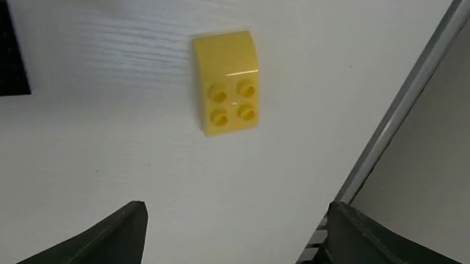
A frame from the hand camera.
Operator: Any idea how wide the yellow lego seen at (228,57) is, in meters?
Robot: 0.031 m
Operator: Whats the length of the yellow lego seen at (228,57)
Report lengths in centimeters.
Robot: 5.4 cm
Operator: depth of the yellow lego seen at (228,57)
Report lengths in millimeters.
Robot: 205 mm
